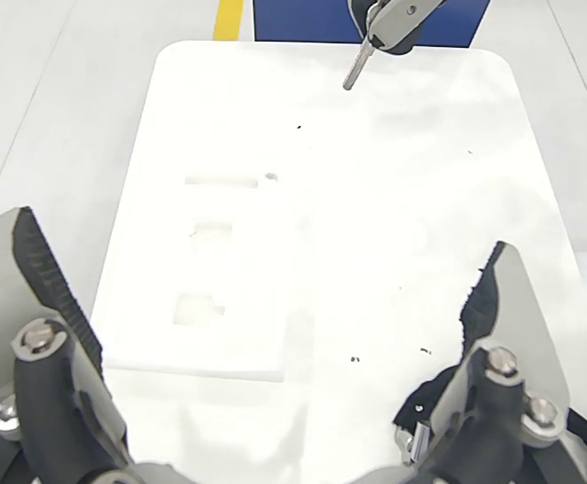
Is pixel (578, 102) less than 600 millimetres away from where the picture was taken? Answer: no
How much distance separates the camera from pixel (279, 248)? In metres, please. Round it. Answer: The camera is 0.51 metres from pixel (279, 248).
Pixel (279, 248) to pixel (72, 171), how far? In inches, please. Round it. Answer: Just about 42 inches.
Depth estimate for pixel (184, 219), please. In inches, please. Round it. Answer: Depth: 21 inches.
